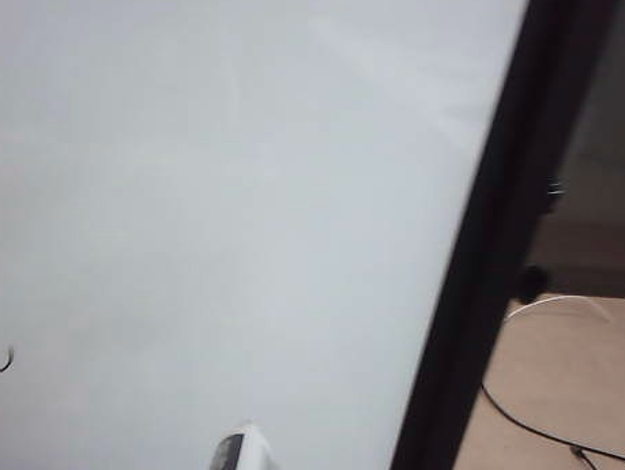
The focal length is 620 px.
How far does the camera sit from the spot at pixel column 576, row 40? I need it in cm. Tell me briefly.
Somewhere near 29.5 centimetres.
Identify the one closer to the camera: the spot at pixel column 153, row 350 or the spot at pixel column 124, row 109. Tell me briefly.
The spot at pixel column 124, row 109, it seems.
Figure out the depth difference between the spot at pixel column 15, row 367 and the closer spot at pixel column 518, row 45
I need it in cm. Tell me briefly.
5.0 centimetres farther.
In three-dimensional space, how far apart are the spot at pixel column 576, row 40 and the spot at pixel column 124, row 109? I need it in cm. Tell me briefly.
~21.3 centimetres
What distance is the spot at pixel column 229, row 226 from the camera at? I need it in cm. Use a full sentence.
The spot at pixel column 229, row 226 sits about 33.5 centimetres away.
